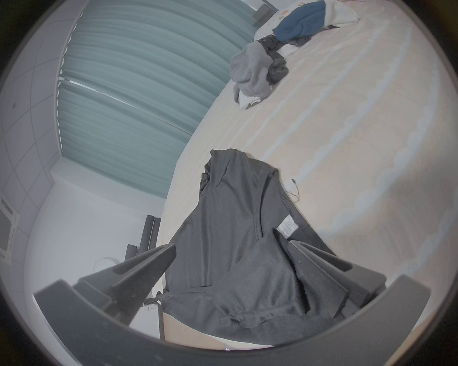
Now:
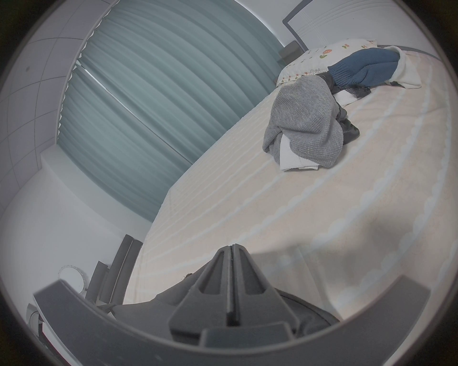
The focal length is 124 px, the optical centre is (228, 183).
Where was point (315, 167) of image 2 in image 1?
[258, 100]
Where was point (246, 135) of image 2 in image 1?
[228, 97]
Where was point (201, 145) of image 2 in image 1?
[196, 116]
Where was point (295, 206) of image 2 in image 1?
[247, 124]
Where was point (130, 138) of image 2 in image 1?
[130, 126]
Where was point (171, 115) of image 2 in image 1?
[164, 96]
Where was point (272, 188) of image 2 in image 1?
[238, 121]
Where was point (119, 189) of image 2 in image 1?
[131, 175]
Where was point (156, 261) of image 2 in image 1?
[175, 208]
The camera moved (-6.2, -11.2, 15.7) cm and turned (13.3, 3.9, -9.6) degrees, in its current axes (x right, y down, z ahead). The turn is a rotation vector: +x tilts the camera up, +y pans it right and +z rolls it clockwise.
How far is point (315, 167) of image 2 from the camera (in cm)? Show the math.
In image 1: (258, 100)
Lens distortion: too large to triangulate
Depth by eye ≈ 18.8 cm
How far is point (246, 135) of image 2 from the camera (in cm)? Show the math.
In image 1: (228, 97)
Lens distortion: too large to triangulate
Depth by eye ≈ 59.6 cm
